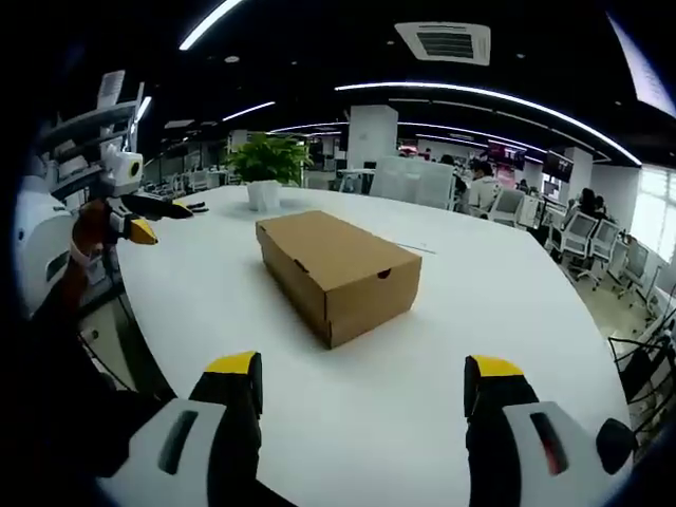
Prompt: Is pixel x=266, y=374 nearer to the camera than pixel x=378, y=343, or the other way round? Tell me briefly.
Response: Pixel x=266, y=374, it seems.

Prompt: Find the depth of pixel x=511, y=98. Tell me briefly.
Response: Pixel x=511, y=98 sits about 2301 millimetres away.

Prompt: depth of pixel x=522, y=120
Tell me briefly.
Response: Depth: 3383 millimetres.

